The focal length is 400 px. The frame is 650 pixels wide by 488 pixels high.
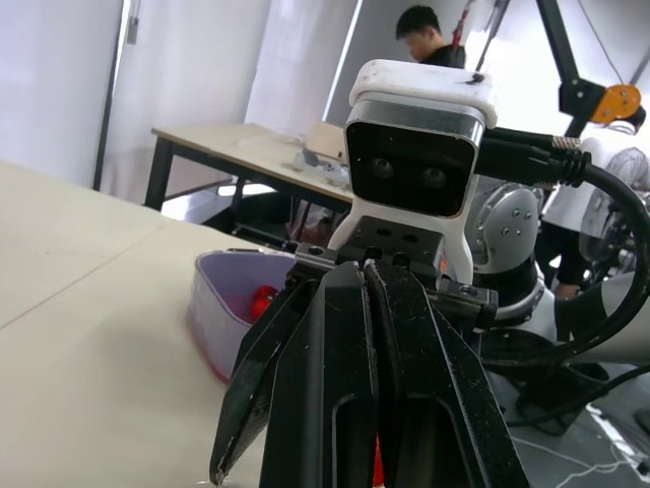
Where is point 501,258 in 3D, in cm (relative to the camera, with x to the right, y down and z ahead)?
(10.9, 0.9, 24.9)

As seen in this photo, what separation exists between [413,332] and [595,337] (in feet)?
0.43

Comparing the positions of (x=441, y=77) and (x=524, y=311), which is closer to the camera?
(x=441, y=77)

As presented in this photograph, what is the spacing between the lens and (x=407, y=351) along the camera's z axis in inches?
2.45

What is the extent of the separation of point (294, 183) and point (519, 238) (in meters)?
0.90

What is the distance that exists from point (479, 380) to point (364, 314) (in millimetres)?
21

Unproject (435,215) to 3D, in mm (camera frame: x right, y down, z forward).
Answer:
(40, -11, 147)

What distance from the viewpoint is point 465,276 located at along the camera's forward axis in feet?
0.53

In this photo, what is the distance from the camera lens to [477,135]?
0.377 feet

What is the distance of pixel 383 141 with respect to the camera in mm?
125

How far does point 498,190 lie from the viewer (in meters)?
0.23

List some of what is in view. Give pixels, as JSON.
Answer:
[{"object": "red cherry", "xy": [263, 299]}, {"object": "person", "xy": [427, 28]}, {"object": "basin", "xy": [226, 305]}]

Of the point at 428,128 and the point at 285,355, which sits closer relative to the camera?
the point at 285,355

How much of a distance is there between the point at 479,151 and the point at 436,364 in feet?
0.28

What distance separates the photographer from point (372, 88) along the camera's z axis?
0.12 metres

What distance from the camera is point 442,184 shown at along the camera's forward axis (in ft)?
0.43

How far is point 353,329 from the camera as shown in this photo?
66 mm

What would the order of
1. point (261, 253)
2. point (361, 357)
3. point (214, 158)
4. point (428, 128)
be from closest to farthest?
point (361, 357) → point (428, 128) → point (261, 253) → point (214, 158)
